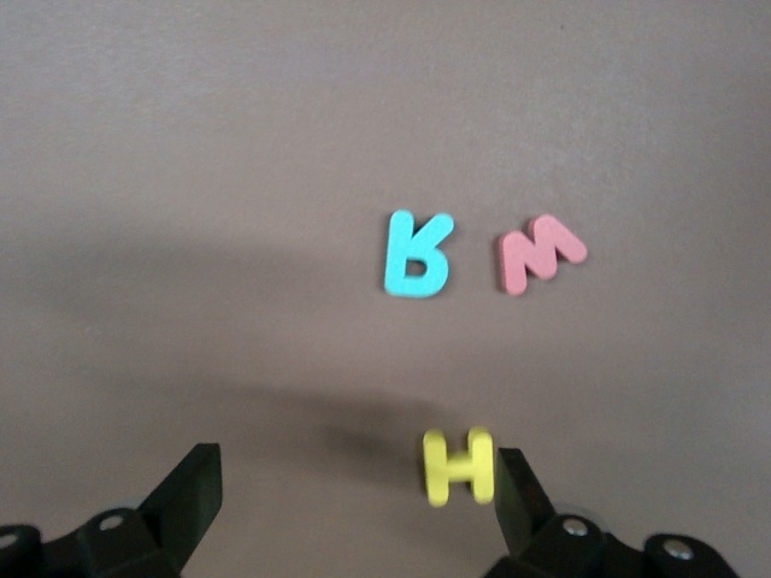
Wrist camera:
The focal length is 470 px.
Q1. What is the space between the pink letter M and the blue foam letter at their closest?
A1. 2.0 cm.

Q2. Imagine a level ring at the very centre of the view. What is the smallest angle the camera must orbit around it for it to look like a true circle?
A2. 9 degrees.

